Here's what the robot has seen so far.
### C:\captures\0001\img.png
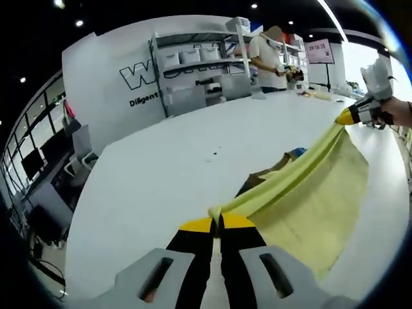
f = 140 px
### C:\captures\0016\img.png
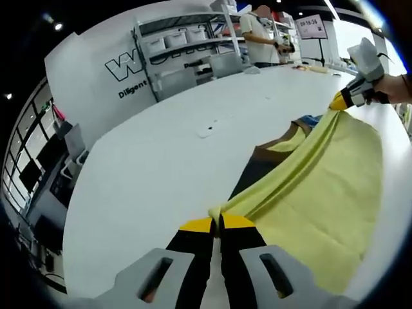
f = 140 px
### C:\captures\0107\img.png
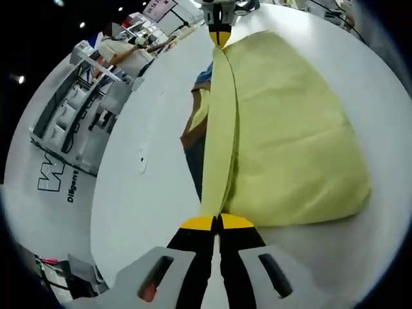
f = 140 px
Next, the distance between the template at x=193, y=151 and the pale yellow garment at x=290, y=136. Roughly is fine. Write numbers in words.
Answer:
Thirteen centimetres
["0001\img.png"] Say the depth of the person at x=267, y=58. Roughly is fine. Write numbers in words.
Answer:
One hundred seven centimetres
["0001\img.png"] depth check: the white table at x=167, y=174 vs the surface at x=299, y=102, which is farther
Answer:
The surface at x=299, y=102
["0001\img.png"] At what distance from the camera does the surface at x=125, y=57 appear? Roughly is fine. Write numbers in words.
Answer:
One hundred sixty-one centimetres
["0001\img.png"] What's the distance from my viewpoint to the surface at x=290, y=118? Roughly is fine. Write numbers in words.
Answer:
Forty-nine centimetres
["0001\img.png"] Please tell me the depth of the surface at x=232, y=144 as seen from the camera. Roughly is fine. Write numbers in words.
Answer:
Thirty-nine centimetres
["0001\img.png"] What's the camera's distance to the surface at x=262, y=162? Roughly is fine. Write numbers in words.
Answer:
Twenty-nine centimetres
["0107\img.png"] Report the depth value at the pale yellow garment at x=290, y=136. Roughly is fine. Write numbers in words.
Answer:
Twelve centimetres
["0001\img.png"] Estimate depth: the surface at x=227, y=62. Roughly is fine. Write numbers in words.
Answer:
Two hundred two centimetres
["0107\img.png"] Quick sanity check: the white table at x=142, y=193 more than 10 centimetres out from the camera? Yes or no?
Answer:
Yes
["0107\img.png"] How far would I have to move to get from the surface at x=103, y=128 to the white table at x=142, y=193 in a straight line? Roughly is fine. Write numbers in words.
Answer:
Two hundred twenty-four centimetres
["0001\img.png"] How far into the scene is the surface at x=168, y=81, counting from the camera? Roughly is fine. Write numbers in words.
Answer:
Two hundred eighteen centimetres
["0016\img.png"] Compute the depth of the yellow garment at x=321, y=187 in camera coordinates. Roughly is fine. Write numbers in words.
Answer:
Twelve centimetres
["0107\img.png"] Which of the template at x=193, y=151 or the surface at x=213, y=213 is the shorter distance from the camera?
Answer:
The surface at x=213, y=213
